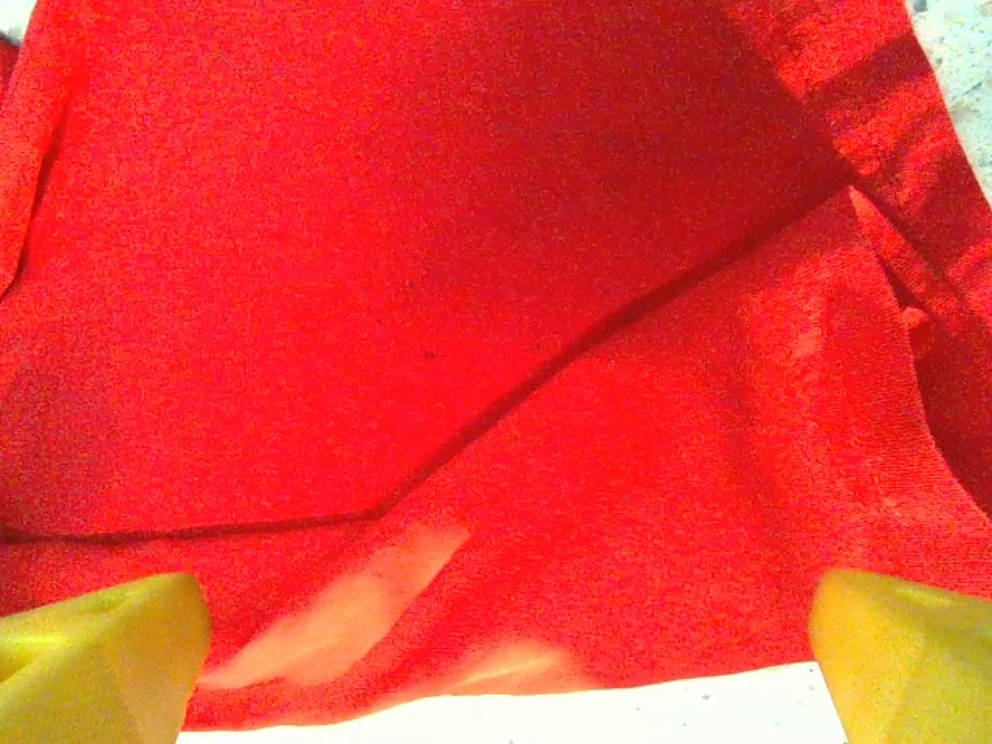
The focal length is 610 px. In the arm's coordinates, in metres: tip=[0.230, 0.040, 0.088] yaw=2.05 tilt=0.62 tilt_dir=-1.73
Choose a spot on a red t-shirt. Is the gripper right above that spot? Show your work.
Red t-shirt: pixel (507, 340)
Going straight down, the gripper lands at: (646, 487)
Error right in the picture ~ -0.043 m
Error up in the picture ~ 0.037 m
Picture right, in the arm's axes = (cos(yaw), sin(yaw)) = (cos(2.05), sin(2.05)) = (-0.461, 0.887)
Picture up, in the arm's axes = (-sin(yaw), cos(yaw)) = (-0.887, -0.461)
Move = error right * picture right + error up * picture up = -0.043 * (-0.461, 0.887) + 0.037 * (-0.887, -0.461) = (-0.013, -0.055) m
Goal = tip + move = (0.230, 0.040) + (-0.013, -0.055) = (0.217, -0.015) m
Distance to move = sqrt((-0.013)**2 + (-0.055)**2) = 0.057 m
Lined up (within 0.02 m)? 0.057 >= 0.02, so no
